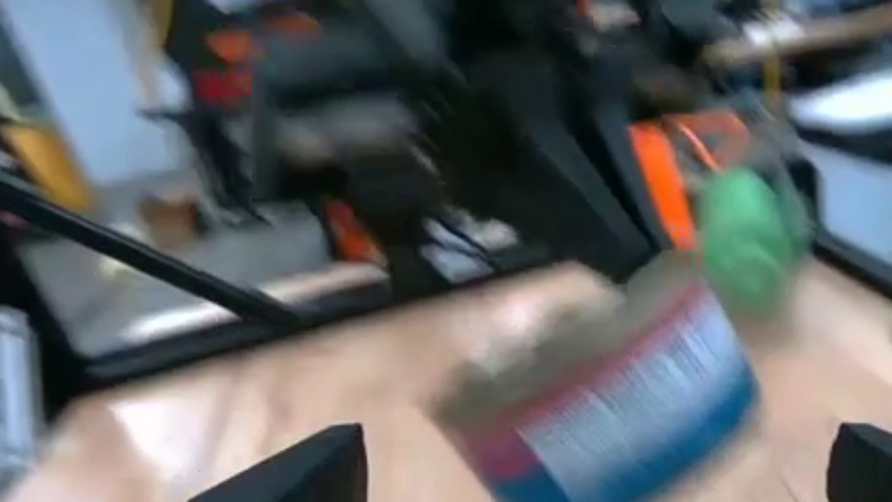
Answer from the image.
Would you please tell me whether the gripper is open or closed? It looks open.
Tell me the sideways offset of the can seen at x=602, y=421 relative to the end effector. In millimetres, please. Reply in plain English. Probably 5 mm to the right.
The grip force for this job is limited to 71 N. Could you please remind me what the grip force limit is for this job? The grip force limit is 71 N.
How far ahead of the fingertips is the can seen at x=602, y=421, measured along the gripper's pointing direction (millimetres)? Reply in plain English. About 38 mm along the axis.
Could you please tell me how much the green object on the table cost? I'm sorry, but I can't tell its price from the photo.
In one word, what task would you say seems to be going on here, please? Picking
